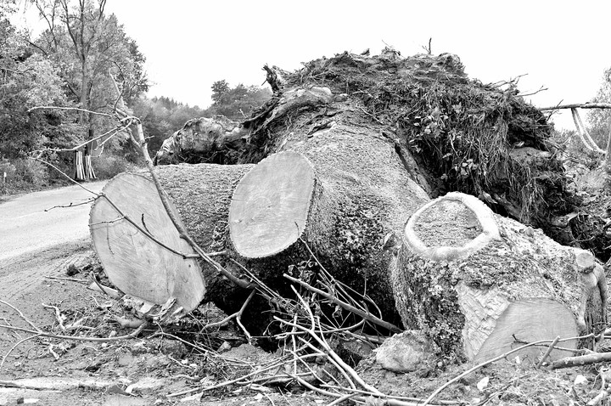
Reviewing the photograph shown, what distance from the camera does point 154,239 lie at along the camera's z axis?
130 inches

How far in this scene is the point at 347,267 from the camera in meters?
3.57

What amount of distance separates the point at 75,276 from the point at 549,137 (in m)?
4.91

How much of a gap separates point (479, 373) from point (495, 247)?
0.64 m

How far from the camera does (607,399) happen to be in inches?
73.5

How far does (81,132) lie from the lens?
25.0 meters

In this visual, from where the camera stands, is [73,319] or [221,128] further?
[221,128]

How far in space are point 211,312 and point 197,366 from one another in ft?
3.48

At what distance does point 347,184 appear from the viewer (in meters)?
3.96

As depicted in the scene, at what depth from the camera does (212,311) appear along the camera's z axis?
4.19 m

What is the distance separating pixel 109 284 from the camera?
197 inches

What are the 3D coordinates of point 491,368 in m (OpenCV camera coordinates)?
(0.77, 0.69, 2.28)

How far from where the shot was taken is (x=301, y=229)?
329 centimetres

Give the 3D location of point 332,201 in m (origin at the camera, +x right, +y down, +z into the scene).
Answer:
(0.18, -0.01, 3.64)

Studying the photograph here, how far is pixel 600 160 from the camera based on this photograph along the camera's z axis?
793cm

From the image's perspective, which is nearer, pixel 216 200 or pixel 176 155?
pixel 216 200

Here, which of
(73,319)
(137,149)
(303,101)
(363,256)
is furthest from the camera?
(303,101)

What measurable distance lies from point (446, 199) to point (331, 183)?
1.09 meters

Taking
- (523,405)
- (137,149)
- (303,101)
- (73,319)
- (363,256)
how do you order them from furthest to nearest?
1. (303,101)
2. (73,319)
3. (363,256)
4. (137,149)
5. (523,405)

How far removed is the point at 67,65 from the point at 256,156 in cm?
2536

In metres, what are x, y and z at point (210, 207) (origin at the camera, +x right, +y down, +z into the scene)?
(-0.71, 0.03, 4.12)

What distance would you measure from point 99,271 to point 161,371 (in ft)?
7.96
